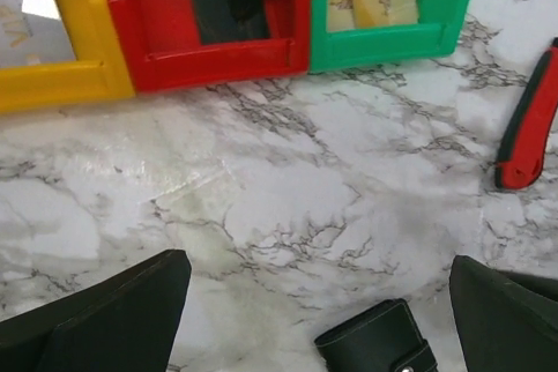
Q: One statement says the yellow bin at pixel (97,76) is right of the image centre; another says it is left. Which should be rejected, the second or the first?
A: the first
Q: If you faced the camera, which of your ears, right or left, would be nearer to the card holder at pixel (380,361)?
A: left
